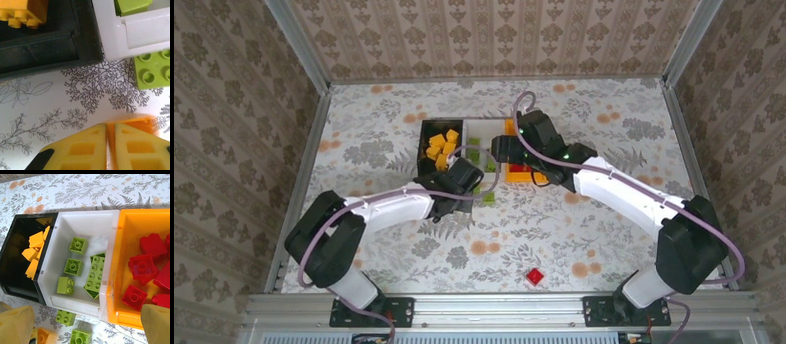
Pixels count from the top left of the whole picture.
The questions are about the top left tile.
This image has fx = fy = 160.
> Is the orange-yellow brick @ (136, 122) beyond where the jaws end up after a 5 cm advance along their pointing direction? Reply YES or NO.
NO.
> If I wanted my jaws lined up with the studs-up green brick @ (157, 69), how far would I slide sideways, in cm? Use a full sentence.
In the left-right direction, the studs-up green brick @ (157, 69) is displaced from the claw by 3.4 cm right.
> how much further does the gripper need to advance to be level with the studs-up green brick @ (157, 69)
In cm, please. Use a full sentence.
Projected onto the approach axis, the distance from the fingertips to the studs-up green brick @ (157, 69) comes to 3.3 cm.
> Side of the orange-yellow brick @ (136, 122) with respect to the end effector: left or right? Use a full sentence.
Relative to the gripper, the orange-yellow brick @ (136, 122) is on the right.
